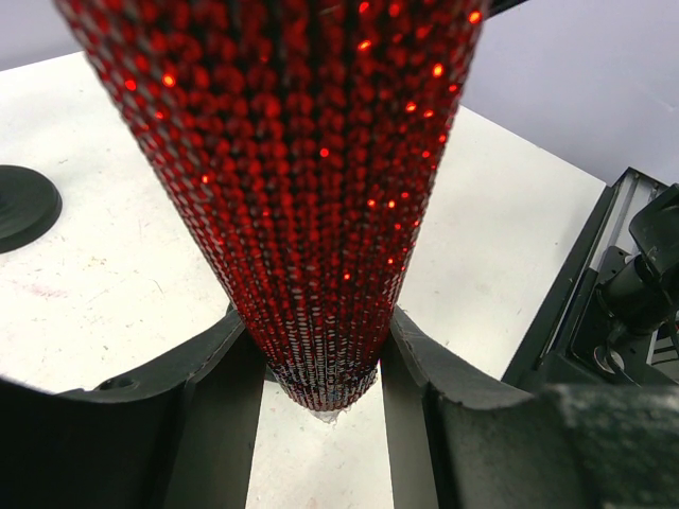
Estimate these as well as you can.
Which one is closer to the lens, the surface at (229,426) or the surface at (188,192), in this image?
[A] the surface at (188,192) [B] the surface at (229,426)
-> [A]
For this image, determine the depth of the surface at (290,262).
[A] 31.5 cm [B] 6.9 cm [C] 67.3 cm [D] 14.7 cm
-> [B]
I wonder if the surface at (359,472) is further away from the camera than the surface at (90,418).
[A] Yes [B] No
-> [A]
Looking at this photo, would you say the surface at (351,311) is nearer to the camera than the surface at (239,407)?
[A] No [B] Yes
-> [B]
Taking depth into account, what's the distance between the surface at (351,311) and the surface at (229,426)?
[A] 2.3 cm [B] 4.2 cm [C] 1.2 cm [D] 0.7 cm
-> [B]
